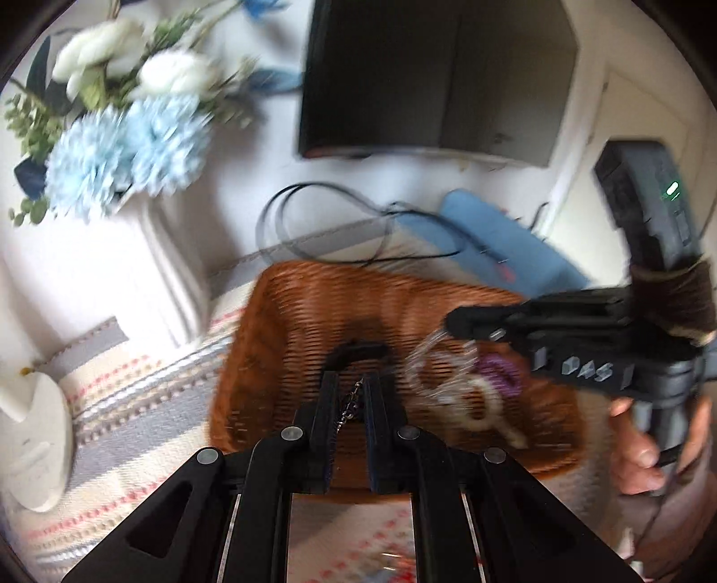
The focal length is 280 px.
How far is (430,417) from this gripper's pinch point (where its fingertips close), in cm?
11.0

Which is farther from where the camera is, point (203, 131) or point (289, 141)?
point (289, 141)

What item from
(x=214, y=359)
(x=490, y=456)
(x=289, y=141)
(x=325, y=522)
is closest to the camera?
(x=490, y=456)

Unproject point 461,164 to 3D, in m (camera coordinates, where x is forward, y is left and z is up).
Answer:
(0.535, -0.247, 0.321)

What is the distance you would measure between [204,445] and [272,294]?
14.3cm

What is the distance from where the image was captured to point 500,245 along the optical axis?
1.444ft

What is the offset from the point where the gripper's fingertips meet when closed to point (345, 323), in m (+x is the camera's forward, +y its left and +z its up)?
(0.141, 0.007, 0.018)

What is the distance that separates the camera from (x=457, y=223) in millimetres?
492

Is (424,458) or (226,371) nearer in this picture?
(424,458)

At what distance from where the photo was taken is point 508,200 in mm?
904

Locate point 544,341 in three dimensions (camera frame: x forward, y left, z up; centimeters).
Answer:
(9.4, -7.9, -1.5)

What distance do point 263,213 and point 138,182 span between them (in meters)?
0.221

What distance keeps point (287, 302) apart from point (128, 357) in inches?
7.15

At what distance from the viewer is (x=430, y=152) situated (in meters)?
0.283

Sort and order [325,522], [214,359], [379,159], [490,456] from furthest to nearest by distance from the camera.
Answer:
1. [379,159]
2. [214,359]
3. [325,522]
4. [490,456]

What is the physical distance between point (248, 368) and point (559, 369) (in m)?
0.182

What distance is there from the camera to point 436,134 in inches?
10.60

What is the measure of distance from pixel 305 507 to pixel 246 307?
16.1 cm

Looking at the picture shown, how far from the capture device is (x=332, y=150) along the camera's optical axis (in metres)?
0.205

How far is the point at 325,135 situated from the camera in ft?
0.630

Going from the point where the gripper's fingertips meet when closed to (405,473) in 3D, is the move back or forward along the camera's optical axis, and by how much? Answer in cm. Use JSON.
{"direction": "back", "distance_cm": 6.3}

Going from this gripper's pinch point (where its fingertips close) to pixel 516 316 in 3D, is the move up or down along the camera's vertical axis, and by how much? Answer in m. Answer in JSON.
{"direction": "up", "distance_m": 0.029}

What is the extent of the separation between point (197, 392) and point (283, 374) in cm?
8.3

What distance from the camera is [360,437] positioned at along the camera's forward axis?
192mm

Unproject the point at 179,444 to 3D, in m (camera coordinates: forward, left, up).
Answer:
(0.173, 0.142, -0.113)

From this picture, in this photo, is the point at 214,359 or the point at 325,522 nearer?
the point at 325,522

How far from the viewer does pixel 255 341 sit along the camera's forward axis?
0.195 metres
